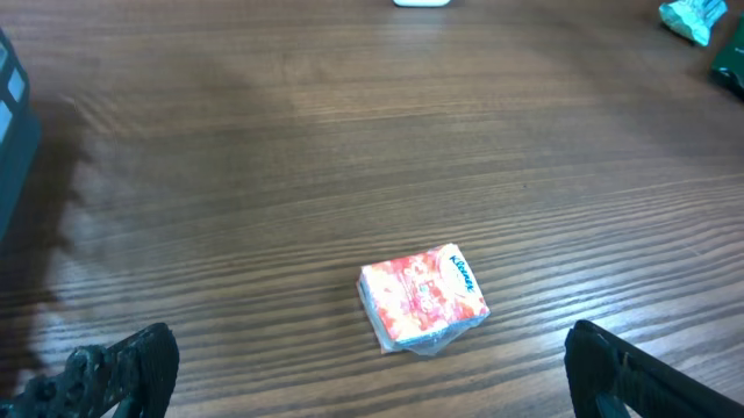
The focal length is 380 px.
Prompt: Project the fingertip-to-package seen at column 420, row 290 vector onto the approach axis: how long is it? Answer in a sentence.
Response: It's 12.1 centimeters.

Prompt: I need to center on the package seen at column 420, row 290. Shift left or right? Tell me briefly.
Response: Right, judging by the image.

